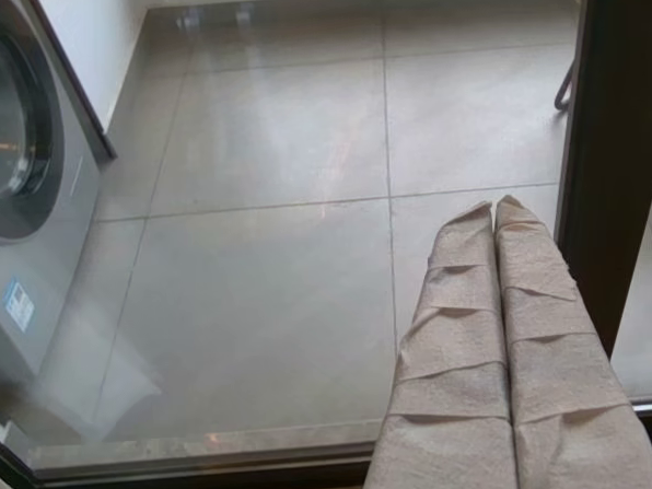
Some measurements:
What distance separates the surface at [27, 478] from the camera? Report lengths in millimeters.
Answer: 1136 mm or so.
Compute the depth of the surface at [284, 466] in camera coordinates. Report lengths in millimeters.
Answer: The camera is 1120 mm from the surface at [284, 466].
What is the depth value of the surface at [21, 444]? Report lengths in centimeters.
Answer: 112.5 cm from the camera.
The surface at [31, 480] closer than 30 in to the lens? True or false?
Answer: false
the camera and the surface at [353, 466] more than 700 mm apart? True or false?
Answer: true
